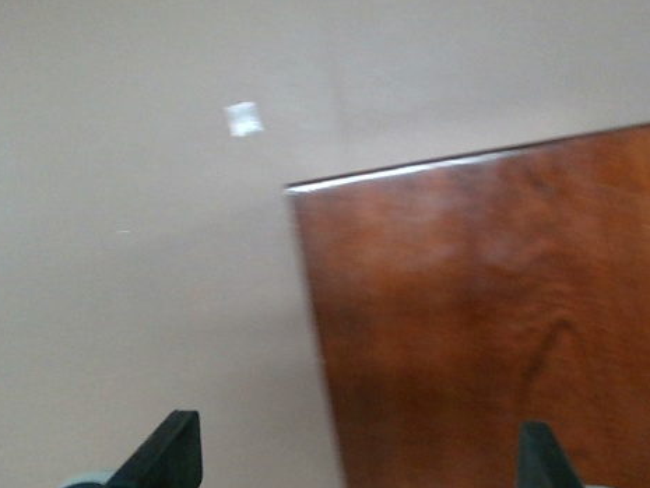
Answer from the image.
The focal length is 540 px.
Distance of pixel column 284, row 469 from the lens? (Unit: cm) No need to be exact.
Measured from the camera, pixel column 284, row 469 is 58 cm away.

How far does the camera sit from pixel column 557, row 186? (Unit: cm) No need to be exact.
The camera sees pixel column 557, row 186 at a depth of 33 cm.

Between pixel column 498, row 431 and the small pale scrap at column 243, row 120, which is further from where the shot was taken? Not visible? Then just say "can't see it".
Looking at the small pale scrap at column 243, row 120 and pixel column 498, row 431, the one further back is the small pale scrap at column 243, row 120.

